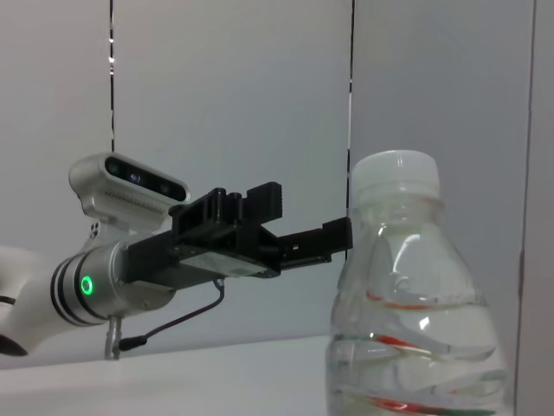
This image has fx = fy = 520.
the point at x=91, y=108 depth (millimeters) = 774
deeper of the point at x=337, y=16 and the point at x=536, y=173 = point at x=337, y=16
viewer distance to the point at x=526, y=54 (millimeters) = 564
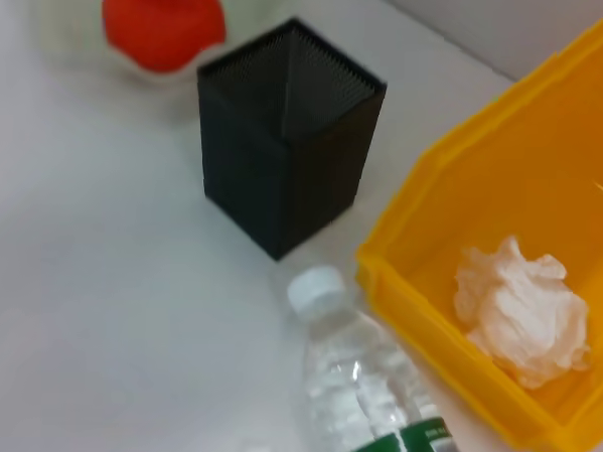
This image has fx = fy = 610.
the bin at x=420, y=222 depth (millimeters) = 317
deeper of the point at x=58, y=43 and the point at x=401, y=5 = point at x=401, y=5
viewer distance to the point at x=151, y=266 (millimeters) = 369
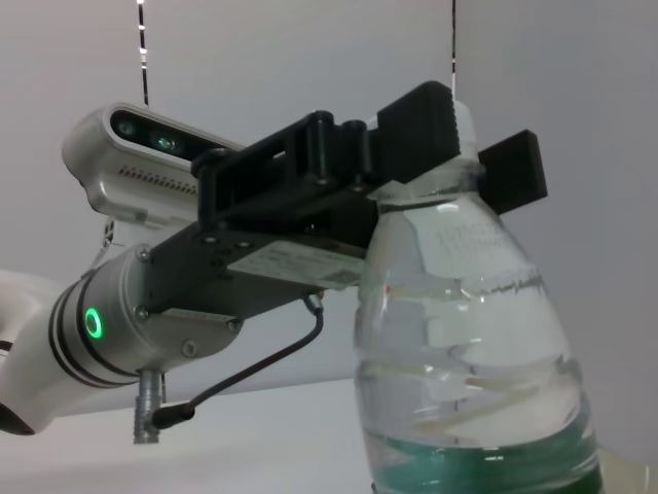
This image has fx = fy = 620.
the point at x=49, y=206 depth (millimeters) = 714
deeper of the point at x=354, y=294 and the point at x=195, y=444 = point at x=354, y=294
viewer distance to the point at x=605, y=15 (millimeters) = 576
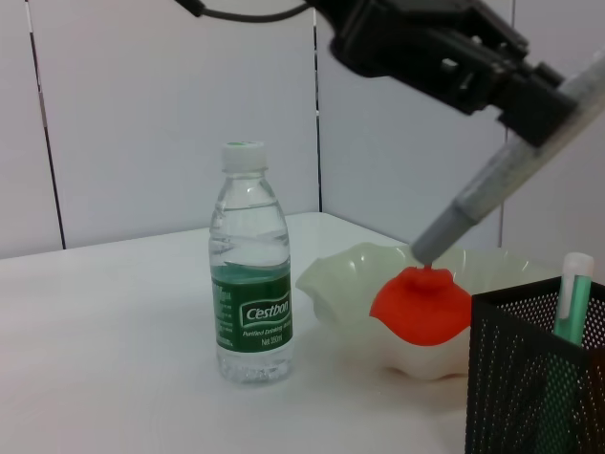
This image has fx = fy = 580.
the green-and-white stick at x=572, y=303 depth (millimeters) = 308
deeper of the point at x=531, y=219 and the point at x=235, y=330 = point at x=531, y=219
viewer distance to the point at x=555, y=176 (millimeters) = 543
